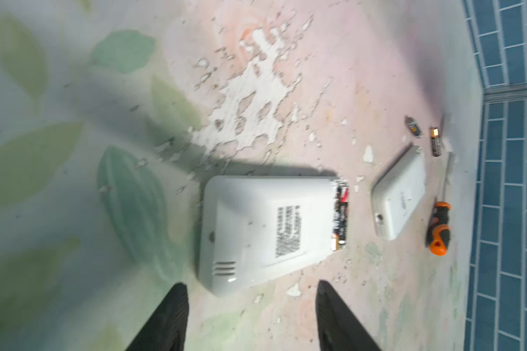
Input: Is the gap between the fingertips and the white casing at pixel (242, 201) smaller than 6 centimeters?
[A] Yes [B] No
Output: A
